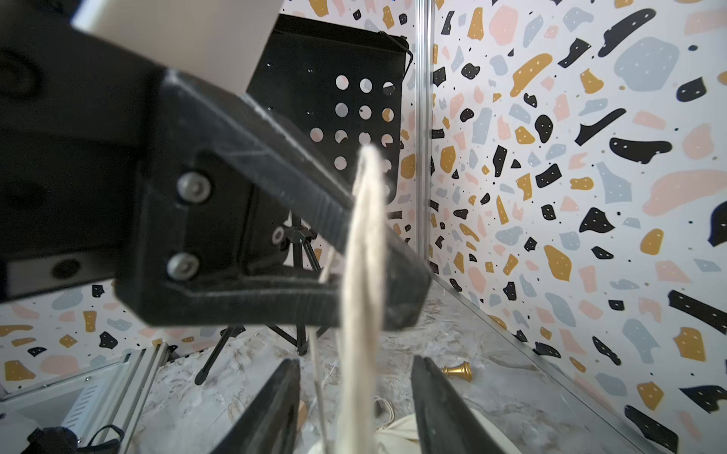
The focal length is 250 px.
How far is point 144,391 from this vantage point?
501mm

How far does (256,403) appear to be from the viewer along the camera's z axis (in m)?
0.070

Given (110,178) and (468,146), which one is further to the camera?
(468,146)

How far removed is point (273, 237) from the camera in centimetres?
9.3

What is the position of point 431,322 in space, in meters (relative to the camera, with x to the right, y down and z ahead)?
(0.173, 0.213, 0.597)

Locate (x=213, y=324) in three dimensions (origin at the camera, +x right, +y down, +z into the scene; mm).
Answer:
(-38, 24, 68)

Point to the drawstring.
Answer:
[363,255]

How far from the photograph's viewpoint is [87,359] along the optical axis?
1.840 ft

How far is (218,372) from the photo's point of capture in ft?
1.733

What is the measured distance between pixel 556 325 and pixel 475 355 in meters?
0.155

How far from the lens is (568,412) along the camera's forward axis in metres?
0.401

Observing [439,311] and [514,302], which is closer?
[514,302]

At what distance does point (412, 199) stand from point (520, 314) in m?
0.379

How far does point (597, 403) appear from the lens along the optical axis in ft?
1.382

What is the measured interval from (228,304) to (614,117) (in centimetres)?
50.4

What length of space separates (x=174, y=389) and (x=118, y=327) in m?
0.207

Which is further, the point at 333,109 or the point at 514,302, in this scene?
the point at 514,302

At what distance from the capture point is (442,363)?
49.9 cm
